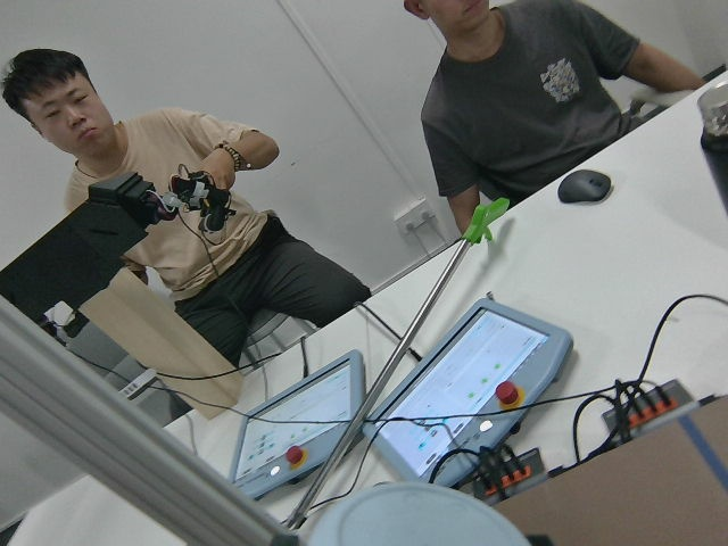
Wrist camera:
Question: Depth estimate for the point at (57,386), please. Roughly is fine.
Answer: 39 centimeters.

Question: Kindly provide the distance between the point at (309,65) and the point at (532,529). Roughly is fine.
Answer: 197 centimeters.

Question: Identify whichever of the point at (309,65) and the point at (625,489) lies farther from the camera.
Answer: The point at (309,65).

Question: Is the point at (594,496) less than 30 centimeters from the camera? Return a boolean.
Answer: False

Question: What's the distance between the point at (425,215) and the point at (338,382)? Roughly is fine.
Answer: 153 centimeters.

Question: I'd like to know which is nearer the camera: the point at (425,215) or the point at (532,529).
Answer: The point at (532,529).

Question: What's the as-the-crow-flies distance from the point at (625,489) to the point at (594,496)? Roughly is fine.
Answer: 3 centimeters.

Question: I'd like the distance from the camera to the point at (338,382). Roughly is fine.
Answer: 97 centimeters.

